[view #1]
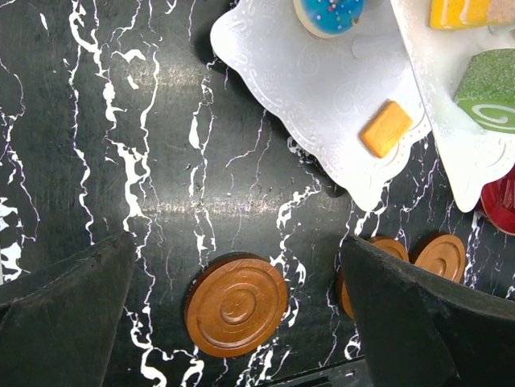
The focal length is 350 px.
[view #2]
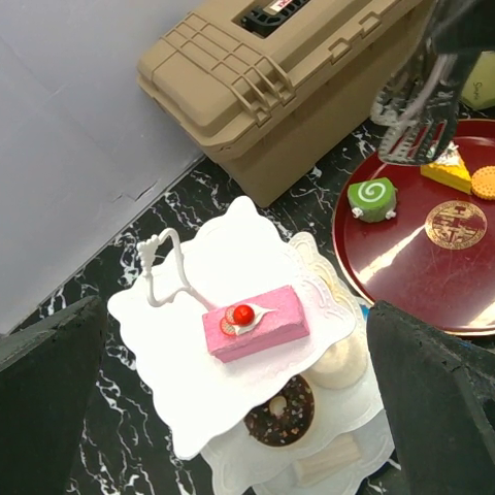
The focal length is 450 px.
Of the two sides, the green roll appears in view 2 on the right.
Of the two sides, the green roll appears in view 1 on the right.
